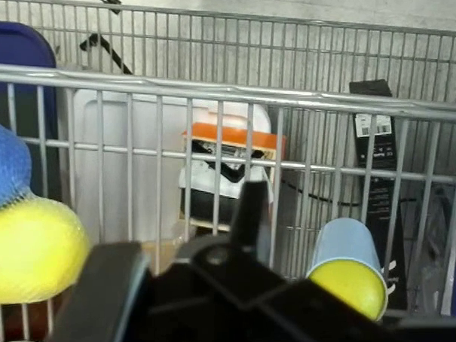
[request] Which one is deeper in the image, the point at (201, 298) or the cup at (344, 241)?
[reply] The cup at (344, 241).
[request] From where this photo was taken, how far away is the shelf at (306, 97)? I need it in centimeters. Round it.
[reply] ~36 cm.
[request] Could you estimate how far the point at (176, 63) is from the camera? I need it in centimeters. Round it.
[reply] ~108 cm.
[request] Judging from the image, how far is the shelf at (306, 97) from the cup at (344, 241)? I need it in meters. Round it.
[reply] ~0.10 m.
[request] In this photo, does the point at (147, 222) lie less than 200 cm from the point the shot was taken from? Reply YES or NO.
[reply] YES.
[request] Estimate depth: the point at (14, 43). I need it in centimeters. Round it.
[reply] ~80 cm.
